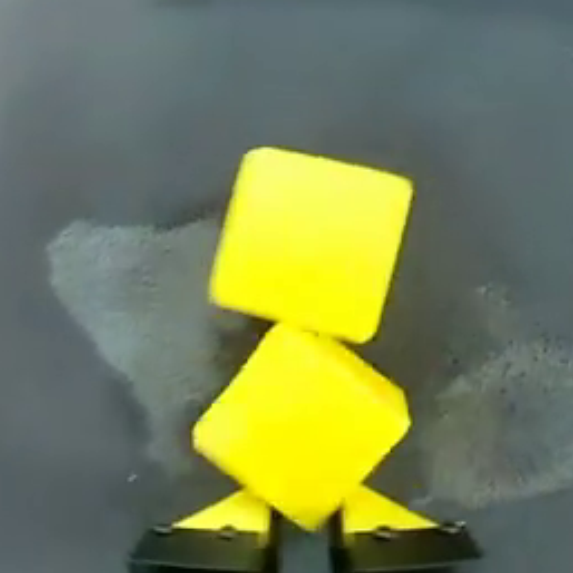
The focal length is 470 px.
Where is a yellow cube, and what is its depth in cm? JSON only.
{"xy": [311, 241], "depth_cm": 8.4}
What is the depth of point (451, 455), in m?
0.108
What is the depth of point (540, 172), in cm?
10.5
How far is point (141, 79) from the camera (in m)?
0.120
